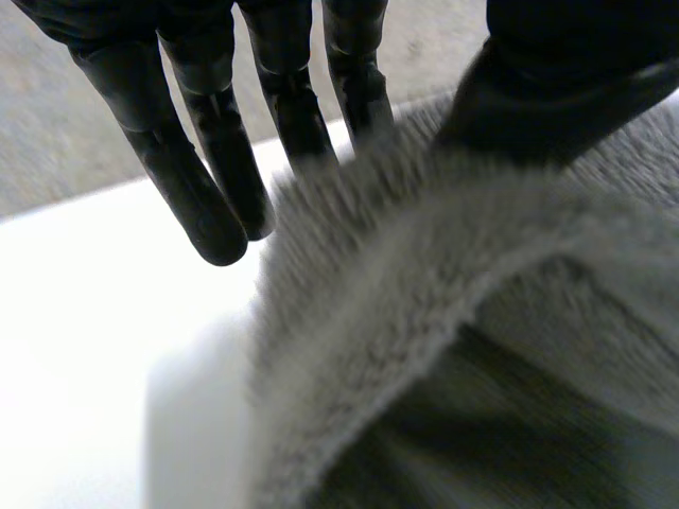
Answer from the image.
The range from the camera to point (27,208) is 20 inches.
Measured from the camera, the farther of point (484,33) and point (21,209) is point (484,33).
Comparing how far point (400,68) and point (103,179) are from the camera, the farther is point (400,68).
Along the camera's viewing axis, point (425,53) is 26 inches out.
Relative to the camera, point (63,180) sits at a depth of 20 inches.
